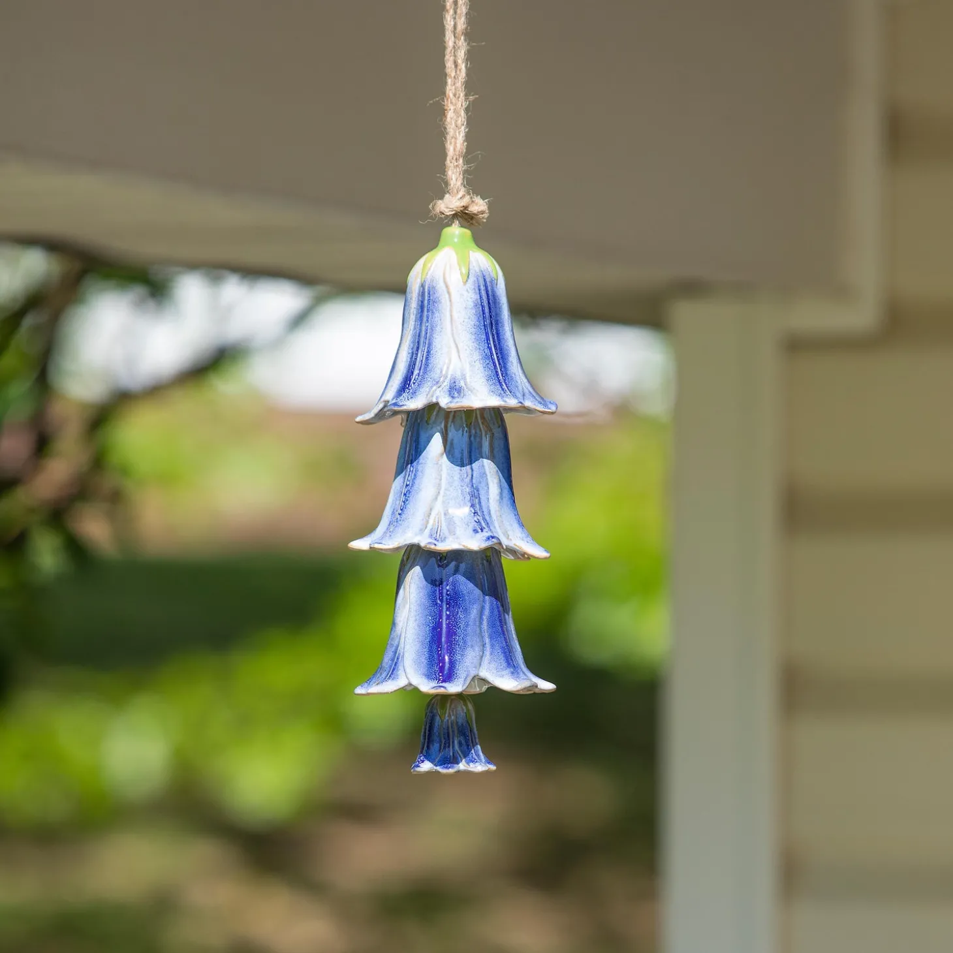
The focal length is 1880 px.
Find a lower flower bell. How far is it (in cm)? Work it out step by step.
Pixel: (452, 628)
Edges: (427, 550), (470, 693)
Apparent size = sqrt((470 - 427)^2 + (693 - 550)^2) = 149 px
Physical size ≈ 5.7 cm
Distance from the camera = focal length * physical size / apparent size = 1880 * 5.7 / 149 = 71.9 cm
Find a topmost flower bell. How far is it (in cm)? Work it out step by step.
Pixel: (457, 337)
Edges: (457, 229), (457, 408)
Apparent size = 408 - 229 = 179 px
Physical size ≈ 6.9 cm
Distance from the camera = focal length * physical size / apparent size = 1880 * 6.9 / 179 = 72.5 cm
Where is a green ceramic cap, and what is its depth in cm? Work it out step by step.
Pixel: (459, 250)
Edges: (428, 252), (495, 262)
Apparent size = sqrt((495 - 428)^2 + (262 - 252)^2) = 68 px
Physical size ≈ 2.7 cm
Distance from the camera = focal length * physical size / apparent size = 1880 * 2.7 / 68 = 74.6 cm
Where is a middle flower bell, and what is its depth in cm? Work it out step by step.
Pixel: (453, 487)
Edges: (450, 410), (455, 548)
Apparent size = sqrt((455 - 450)^2 + (548 - 410)^2) = 138 px
Physical size ≈ 5.2 cm
Distance from the camera = focal length * physical size / apparent size = 1880 * 5.2 / 138 = 70.8 cm
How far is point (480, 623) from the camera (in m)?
0.710
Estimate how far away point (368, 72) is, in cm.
92.3
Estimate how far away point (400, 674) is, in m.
0.706
